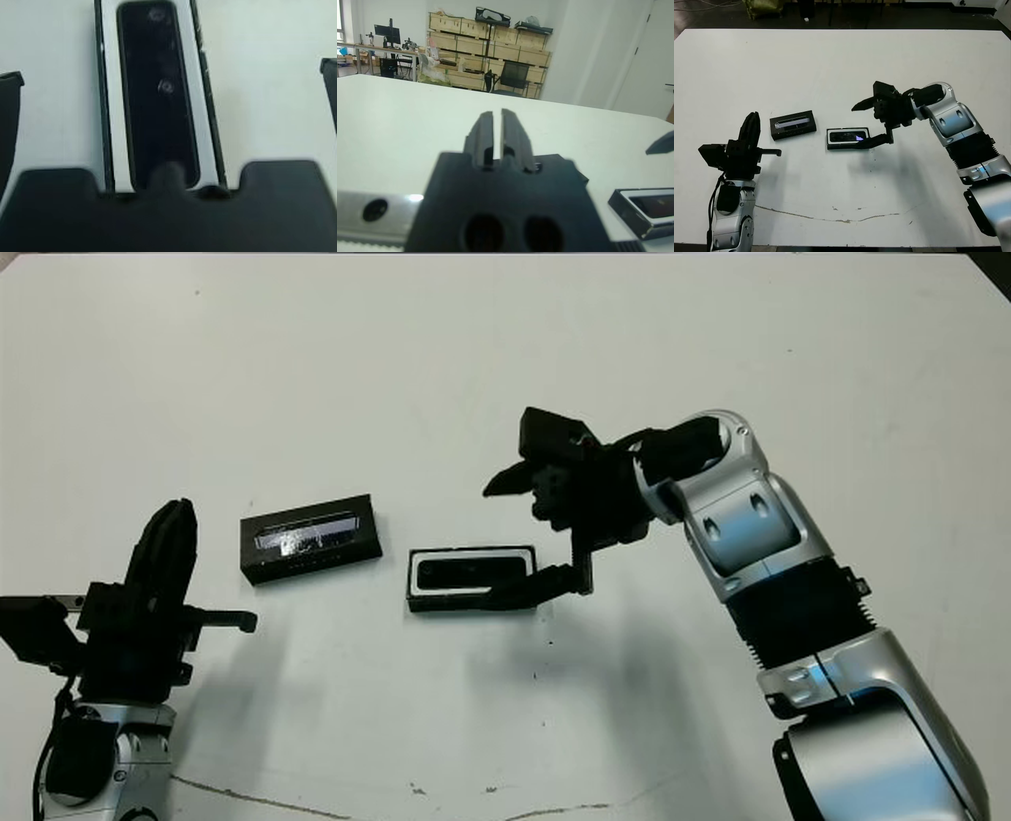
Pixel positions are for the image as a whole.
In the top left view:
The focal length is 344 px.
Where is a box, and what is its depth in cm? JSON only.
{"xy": [105, 92], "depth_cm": 15.3}
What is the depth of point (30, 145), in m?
0.164
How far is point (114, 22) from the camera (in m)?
0.164
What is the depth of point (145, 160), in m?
0.144
